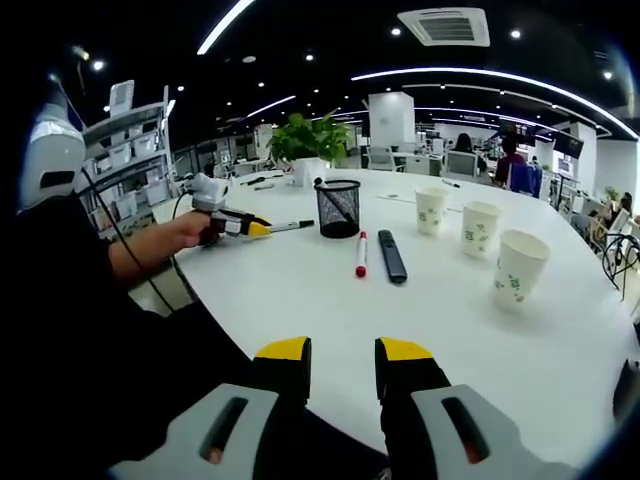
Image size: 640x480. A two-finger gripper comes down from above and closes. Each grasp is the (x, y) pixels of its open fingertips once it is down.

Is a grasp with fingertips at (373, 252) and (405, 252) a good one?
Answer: Yes

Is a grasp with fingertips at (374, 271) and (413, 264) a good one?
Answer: Yes

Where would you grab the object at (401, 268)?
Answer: [[376, 254], [403, 253]]

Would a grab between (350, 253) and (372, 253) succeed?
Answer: Yes

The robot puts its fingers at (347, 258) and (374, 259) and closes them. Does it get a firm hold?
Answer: Yes

